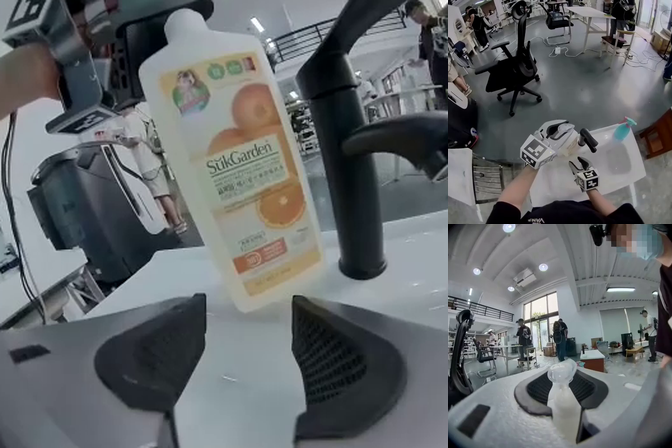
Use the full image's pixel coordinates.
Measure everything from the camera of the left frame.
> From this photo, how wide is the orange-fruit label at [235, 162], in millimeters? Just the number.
74
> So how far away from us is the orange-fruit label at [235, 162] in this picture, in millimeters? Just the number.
135
